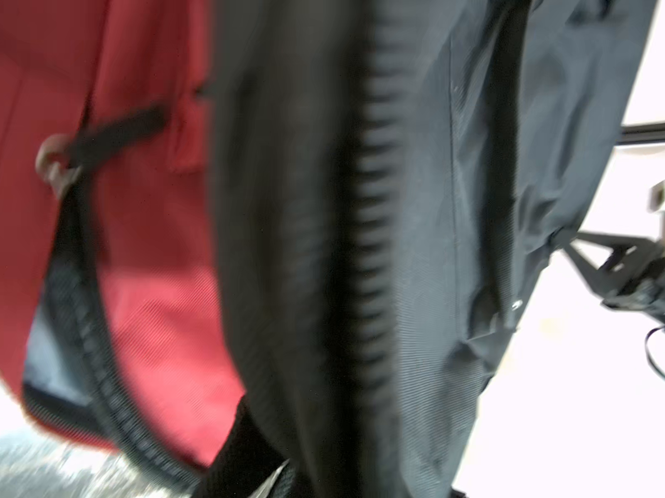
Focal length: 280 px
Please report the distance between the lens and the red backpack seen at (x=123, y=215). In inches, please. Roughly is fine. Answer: I'd estimate 5 inches.
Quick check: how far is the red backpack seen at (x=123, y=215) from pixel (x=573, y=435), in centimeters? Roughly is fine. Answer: Roughly 85 centimeters.
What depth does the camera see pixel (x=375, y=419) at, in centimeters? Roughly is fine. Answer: Approximately 6 centimeters.
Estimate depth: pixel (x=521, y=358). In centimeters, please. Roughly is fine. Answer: Roughly 66 centimeters from the viewpoint.
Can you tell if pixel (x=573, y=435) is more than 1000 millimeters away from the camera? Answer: No.
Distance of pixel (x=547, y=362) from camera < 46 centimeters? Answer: No.
